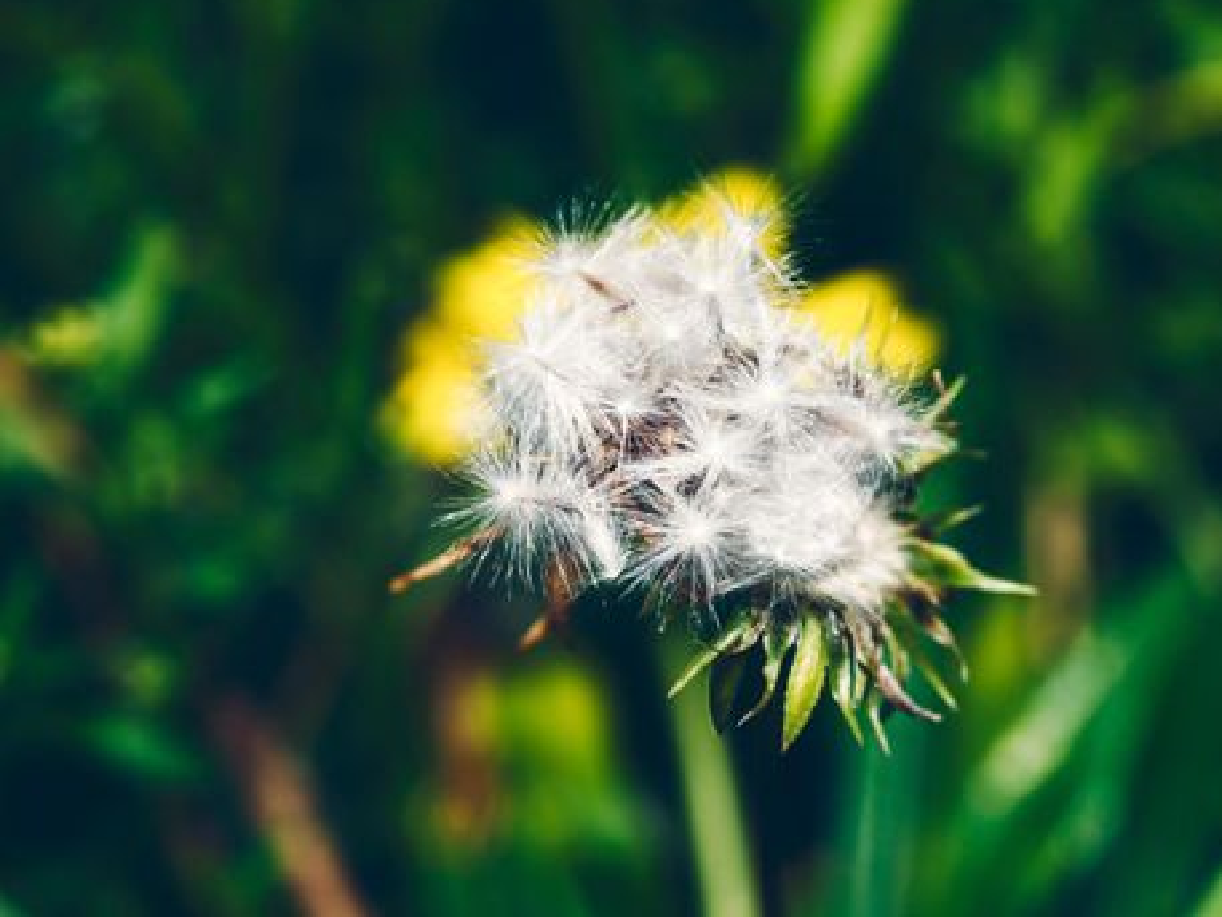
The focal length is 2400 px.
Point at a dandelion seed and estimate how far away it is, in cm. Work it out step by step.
Position in the image: (709, 458)
Edge pixels: (528, 303), (939, 688)
Apparent size = sqrt((939 - 528)^2 + (688 - 303)^2) = 563 px
Physical size: about 3.3 cm
Depth = focal length * physical size / apparent size = 2400 * 3.3 / 563 = 14.1 cm
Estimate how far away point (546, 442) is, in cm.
14.3
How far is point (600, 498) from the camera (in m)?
0.140
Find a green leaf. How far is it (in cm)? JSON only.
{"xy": [803, 680], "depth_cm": 13.5}
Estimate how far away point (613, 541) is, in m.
0.139
